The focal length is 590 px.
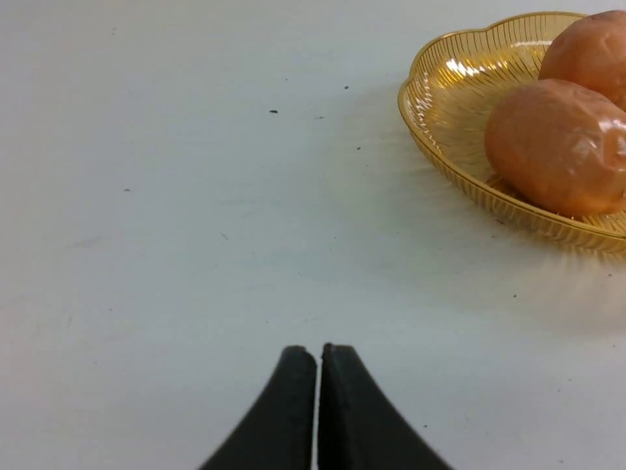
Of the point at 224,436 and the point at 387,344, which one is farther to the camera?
the point at 387,344

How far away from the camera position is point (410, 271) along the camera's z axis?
307 millimetres

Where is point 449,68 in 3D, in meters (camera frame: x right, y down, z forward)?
(0.093, -0.114, 0.405)

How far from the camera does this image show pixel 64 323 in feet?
0.929

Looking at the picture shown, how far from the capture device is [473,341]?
0.897 feet

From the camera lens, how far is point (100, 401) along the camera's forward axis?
0.826ft

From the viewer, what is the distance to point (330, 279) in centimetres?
30.3

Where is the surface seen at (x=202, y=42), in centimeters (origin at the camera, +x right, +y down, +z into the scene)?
(-9.7, -16.8, 51.7)

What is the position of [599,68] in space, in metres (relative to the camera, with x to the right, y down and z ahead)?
(0.166, -0.097, 0.348)

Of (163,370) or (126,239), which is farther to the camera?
(126,239)

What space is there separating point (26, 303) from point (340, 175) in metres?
0.191

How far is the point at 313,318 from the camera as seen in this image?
28.4 centimetres

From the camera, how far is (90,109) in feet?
1.421

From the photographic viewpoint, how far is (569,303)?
29.1 centimetres

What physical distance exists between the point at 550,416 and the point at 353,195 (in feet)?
0.541

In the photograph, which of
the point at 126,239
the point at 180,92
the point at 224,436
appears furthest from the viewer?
the point at 180,92

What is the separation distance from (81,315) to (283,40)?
322mm

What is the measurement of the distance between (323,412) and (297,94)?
0.366 m

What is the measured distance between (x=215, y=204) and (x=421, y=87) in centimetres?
15.5

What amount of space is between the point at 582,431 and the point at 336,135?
0.239m

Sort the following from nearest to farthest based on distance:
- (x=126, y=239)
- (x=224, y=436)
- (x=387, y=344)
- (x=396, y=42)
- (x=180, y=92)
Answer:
(x=224, y=436)
(x=387, y=344)
(x=126, y=239)
(x=180, y=92)
(x=396, y=42)

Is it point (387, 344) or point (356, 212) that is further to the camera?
point (356, 212)

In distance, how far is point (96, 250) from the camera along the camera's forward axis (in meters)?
0.321
